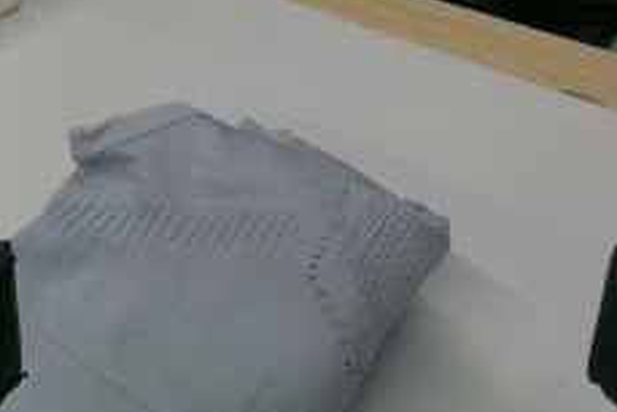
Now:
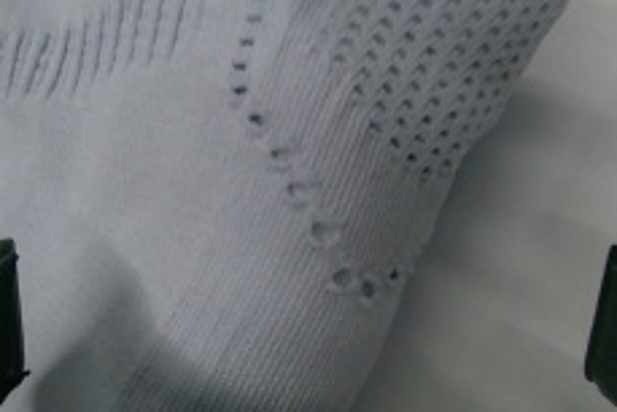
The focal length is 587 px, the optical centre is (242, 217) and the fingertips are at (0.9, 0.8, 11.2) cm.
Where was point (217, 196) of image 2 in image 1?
[295, 320]
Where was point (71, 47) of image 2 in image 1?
[202, 225]
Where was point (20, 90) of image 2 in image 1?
[164, 239]
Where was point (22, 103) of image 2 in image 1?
[164, 247]
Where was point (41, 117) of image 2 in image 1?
[176, 257]
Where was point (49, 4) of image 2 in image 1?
[191, 199]
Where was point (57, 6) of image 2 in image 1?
[197, 202]
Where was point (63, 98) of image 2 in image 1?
[192, 250]
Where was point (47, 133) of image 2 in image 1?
[178, 267]
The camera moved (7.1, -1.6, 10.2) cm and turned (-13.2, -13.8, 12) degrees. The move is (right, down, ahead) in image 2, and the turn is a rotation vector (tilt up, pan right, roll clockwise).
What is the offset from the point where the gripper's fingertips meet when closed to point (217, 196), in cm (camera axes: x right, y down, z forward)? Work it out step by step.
Same point in image 1: (295, 320)
Lens distortion: small
Without the rotation = (295, 320) rotated by (13.2, 13.8, -12) degrees = (449, 157)
Shift in x = 449 - 217 = 232 px
Pixels from centre = 449 - 242 = 207 px
Depth = (focal length * move right - pixels from centre * move ahead) / shift = (587 * 7.1 - 207 * 10.2) / 232 = (4167.7 - 2111.4) / 232 = 2056.3 / 232 = 8.9 cm
Right of the camera = (x - centre x) * depth / focal length = (217 - 242) * 8.9 / 587 = -0.4 cm
Down from the camera = (y - centre y) * depth / focal length = (196 - 217) * 8.9 / 587 = -0.3 cm
From the fingertips = (right, down, depth) - fingertips = (-0.4, -0.3, 8.9) - (0.9, 0.8, 11.2) = (-1.3, -1.1, -2.3) cm
Between the fingers? maybe
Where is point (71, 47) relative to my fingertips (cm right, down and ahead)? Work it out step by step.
Same point in image 1: (202, 225)
Lens distortion: small
Without the rotation = (202, 225) rotated by (13.2, 13.8, -12) degrees = (333, 81)
Shift in x = 333 - 71 = 262 px
Pixels from centre = 333 - 242 = 91 px
Depth = (focal length * move right - pixels from centre * move ahead) / shift = (587 * 7.1 - 91 * 10.2) / 262 = (4167.7 - 928.2) / 262 = 3239.5 / 262 = 12.4 cm
Right of the camera = (x - centre x) * depth / focal length = (71 - 242) * 12.4 / 587 = -3.6 cm
Down from the camera = (y - centre y) * depth / focal length = (47 - 217) * 12.4 / 587 = -3.6 cm
From the fingertips = (right, down, depth) - fingertips = (-3.6, -3.6, 12.4) - (0.9, 0.8, 11.2) = (-4.5, -4.4, 1.2) cm
Between the fingers? no
